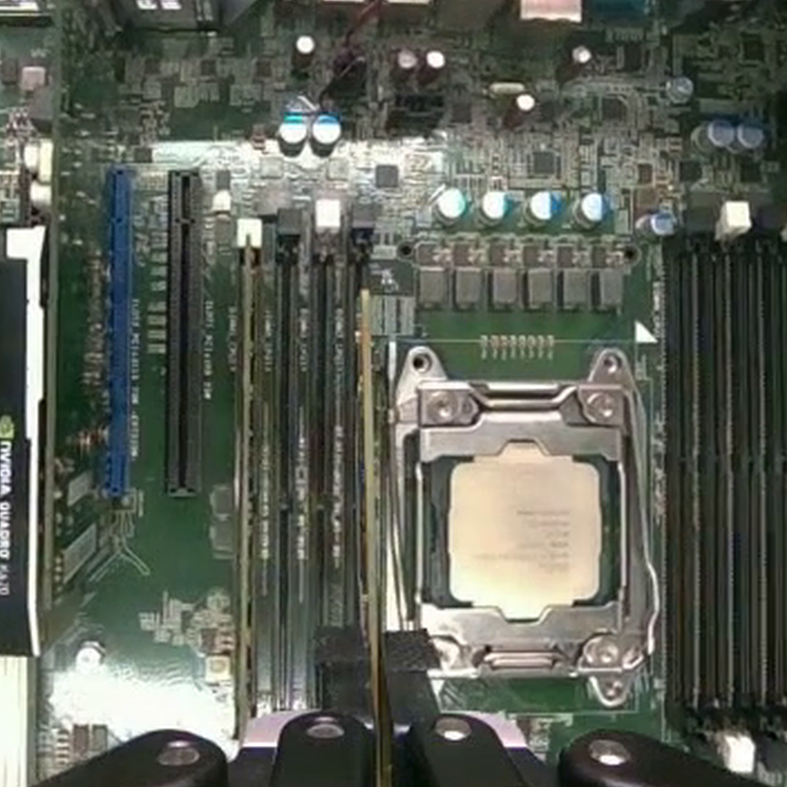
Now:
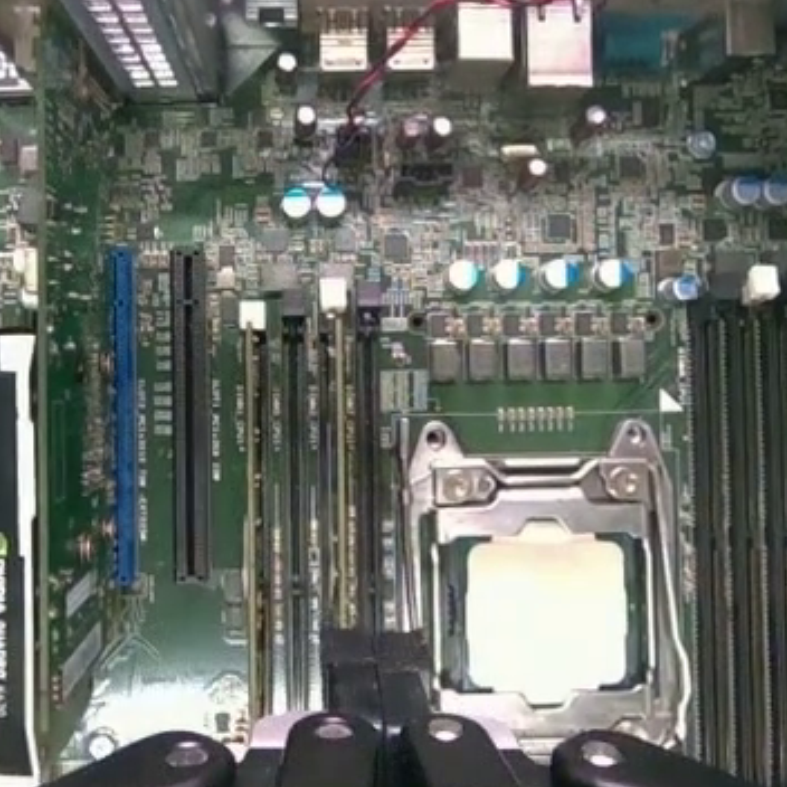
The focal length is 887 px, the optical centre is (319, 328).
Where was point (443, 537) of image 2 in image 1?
[427, 456]
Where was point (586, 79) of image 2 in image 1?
[575, 15]
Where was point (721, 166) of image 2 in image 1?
[697, 111]
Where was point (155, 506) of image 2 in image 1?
[147, 422]
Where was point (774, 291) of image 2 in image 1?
[746, 226]
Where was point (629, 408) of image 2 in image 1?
[606, 337]
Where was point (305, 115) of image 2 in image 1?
[304, 44]
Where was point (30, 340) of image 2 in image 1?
[40, 231]
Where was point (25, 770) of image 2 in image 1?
[26, 650]
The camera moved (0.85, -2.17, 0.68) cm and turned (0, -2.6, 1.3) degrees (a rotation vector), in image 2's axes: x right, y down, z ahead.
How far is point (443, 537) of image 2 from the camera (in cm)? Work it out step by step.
Match in image 1: (427, 456)
Lens distortion: small
Corrected for the turn = (427, 456) rotated by (0, 2.6, -1.3) degrees = (471, 454)
Parallax in y = 454 − 537 = -83 px
Pixels from centre = 454 − 328 = 126 px
Depth = (focal length × move down − pixels from centre × move ahead) / parallax = (887 × (-2.17) − 126 × 0.68) / (-83) = (-1924.79 − 85.68) / (-83) = -2010.47 / (-83) = 24.2 cm
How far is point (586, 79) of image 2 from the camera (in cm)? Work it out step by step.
Match in image 1: (575, 15)
Lens distortion: small
Corrected for the turn = (575, 15) rotated by (0, 2.6, -1.3) degrees = (612, 4)
Parallax in y = 4 − 79 = -75 px
Pixels from centre = 4 − 328 = -324 px
Depth = (focal length × move down − pixels from centre × move ahead) / parallax = (887 × (-2.17) − (-324) × 0.68) / (-75) = (-1924.79 − (-220.32)) / (-75) = -1704.47 / (-75) = 22.7 cm
